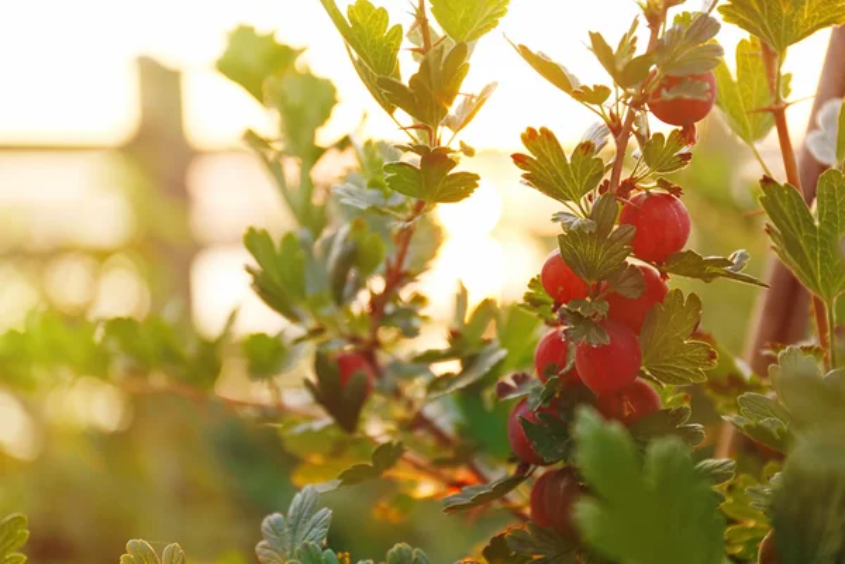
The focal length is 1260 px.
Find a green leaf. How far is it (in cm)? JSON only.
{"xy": [745, 93], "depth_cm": 36.8}
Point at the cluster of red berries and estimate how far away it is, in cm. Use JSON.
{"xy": [600, 358], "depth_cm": 30.4}
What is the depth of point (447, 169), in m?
0.322
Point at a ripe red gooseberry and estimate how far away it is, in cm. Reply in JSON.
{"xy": [610, 360], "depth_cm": 30.4}
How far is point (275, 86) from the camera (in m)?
0.474
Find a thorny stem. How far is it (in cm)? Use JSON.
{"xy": [792, 176], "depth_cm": 34.4}
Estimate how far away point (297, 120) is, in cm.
46.6
